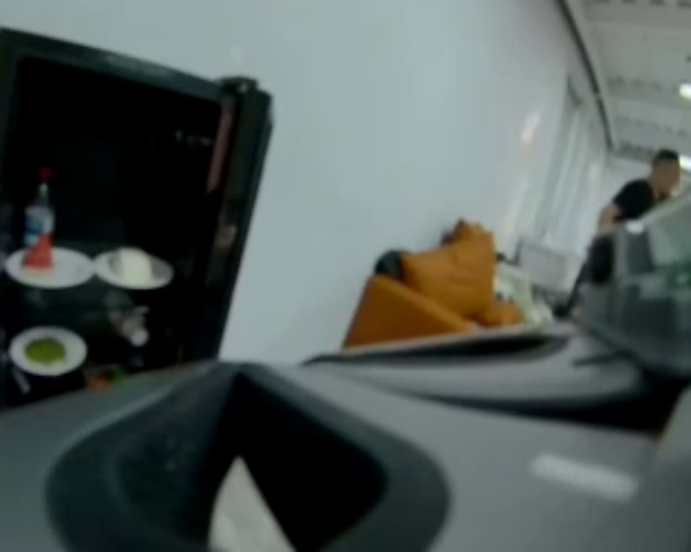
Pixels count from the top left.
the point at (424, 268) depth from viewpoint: 151.3 centimeters
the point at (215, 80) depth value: 42.5 centimeters
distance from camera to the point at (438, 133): 149.7 centimeters
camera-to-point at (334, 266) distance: 134.3 centimeters
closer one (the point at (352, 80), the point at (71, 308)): the point at (71, 308)
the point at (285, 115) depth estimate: 91.0 centimeters
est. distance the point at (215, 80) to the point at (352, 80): 74.2 centimeters
